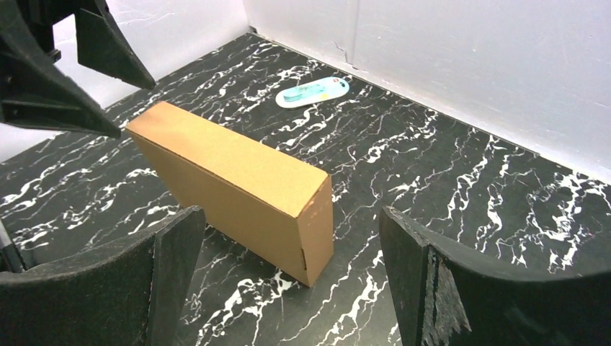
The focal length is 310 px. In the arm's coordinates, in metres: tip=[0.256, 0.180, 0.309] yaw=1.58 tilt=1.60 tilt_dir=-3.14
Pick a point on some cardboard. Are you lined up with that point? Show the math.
Cardboard: at (261, 194)
Where the gripper would land, going straight down: below the image
Error right in the image ≈ -0.041 m
Error up in the image ≈ 0.100 m
Image right, in the arm's axes = (cos(yaw), sin(yaw)) = (cos(1.58), sin(1.58)) = (-0.009, 1.000)
Image up, in the arm's axes = (-sin(yaw), cos(yaw)) = (-1.000, -0.009)
Move = error right · image right + error up · image up = -0.041 · (-0.009, 1.000) + 0.100 · (-1.000, -0.009) = (-0.100, -0.042) m
Goal = tip + move = (0.256, 0.180) + (-0.100, -0.042) = (0.156, 0.138) m
Length of the move = √((-0.100)² + (-0.042)²) = 0.108 m
Lined up (within 0.02 m)? 0.108 ≥ 0.02, so no
